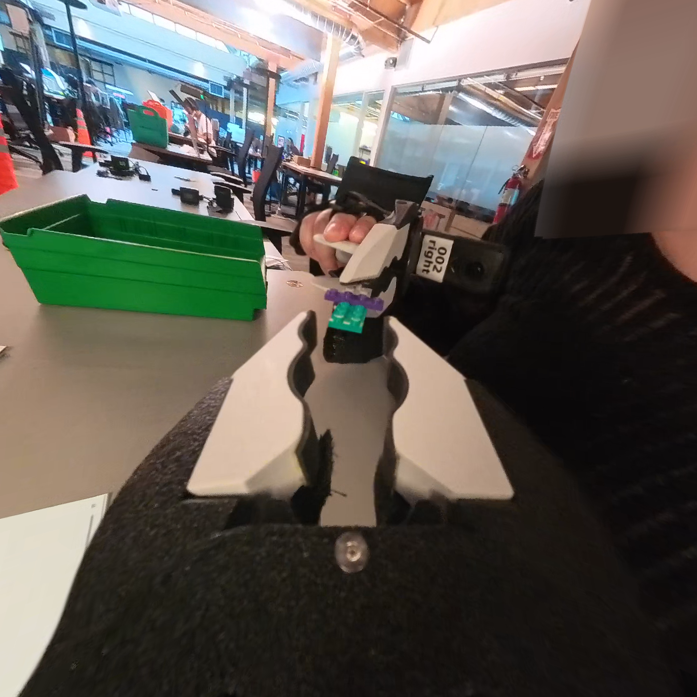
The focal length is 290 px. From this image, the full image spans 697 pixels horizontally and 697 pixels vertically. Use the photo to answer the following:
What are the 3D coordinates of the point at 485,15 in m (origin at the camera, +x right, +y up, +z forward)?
(1.786, 4.335, 3.810)

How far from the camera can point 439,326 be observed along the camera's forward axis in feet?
1.349

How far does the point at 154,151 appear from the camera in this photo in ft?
9.838

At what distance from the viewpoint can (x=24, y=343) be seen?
1.044 ft

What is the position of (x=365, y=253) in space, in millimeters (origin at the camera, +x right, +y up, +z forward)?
(10, 55, 169)

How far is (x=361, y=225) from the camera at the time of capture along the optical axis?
0.659 feet

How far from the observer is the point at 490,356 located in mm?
279

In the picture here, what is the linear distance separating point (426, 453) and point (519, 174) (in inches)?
108.18

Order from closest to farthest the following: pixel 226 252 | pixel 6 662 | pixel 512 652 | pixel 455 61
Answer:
pixel 512 652, pixel 6 662, pixel 226 252, pixel 455 61

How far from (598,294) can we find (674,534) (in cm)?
14.9

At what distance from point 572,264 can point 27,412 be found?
47.9 centimetres

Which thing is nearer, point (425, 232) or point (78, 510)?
point (78, 510)

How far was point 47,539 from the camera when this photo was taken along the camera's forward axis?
0.613 feet

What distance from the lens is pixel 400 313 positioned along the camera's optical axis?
42.0 cm

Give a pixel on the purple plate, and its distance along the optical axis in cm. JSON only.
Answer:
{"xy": [354, 298], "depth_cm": 16.1}

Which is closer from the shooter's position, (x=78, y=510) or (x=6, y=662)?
(x=6, y=662)

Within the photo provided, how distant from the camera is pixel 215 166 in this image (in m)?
3.450

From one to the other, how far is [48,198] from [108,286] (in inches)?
35.95
